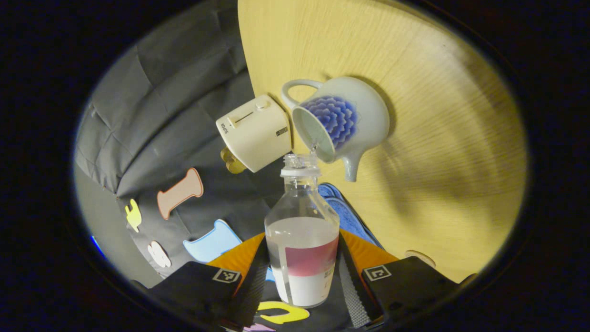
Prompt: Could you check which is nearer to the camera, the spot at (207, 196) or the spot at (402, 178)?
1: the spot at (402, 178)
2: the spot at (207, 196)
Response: 1

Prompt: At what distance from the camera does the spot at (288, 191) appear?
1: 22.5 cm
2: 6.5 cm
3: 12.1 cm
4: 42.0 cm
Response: 3

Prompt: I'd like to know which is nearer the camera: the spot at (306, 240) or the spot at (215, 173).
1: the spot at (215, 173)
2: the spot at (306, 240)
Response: 2

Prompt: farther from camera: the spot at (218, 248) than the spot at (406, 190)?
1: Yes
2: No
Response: 1

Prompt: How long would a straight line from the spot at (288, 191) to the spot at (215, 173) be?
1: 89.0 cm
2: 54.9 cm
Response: 2

